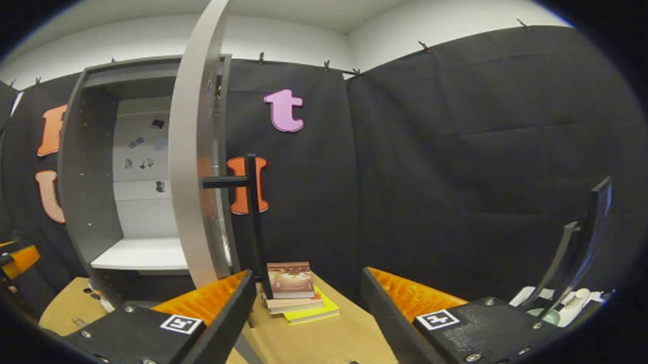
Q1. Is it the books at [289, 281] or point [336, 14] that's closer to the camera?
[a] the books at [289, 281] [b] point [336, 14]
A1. [a]

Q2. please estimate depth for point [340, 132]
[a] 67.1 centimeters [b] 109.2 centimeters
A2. [b]

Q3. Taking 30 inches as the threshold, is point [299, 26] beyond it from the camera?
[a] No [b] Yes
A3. [b]

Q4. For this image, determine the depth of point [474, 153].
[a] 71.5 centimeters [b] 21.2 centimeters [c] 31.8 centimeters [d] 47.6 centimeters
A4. [a]

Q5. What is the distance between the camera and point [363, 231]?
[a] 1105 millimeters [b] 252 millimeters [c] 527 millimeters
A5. [a]

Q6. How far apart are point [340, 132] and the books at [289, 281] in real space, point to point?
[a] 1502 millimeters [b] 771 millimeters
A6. [b]

